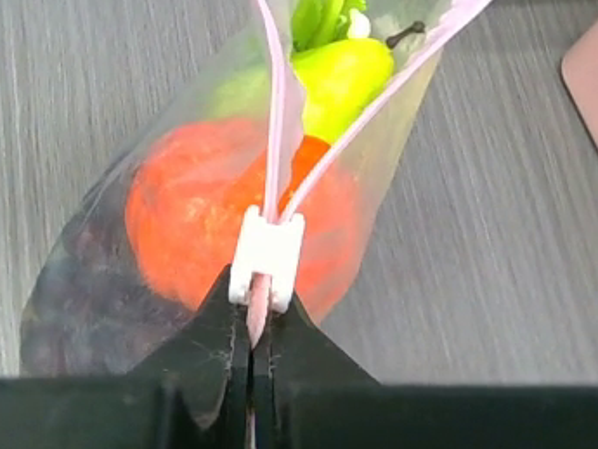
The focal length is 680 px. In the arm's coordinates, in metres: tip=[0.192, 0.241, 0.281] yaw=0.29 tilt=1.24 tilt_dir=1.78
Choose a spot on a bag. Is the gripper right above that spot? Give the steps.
Bag: at (117, 274)
Spot straight below the gripper: (255, 285)
Offset right in the image ≈ -0.030 m
Offset up in the image ≈ 0.023 m
Image right, in the arm's axes = (cos(yaw), sin(yaw)) = (cos(0.29), sin(0.29)) = (0.958, 0.286)
Image up, in the arm's axes = (-sin(yaw), cos(yaw)) = (-0.286, 0.958)
Move = offset right × image right + offset up × image up = -0.030 × (0.958, 0.286) + 0.023 × (-0.286, 0.958) = (-0.035, 0.013) m
Target = tip + move = (0.192, 0.241) + (-0.035, 0.013) = (0.157, 0.254) m
Distance to move = √((-0.035)² + 0.013²) = 0.037 m
Lined up (within 0.02 m)? 0.037 ≥ 0.02, so no
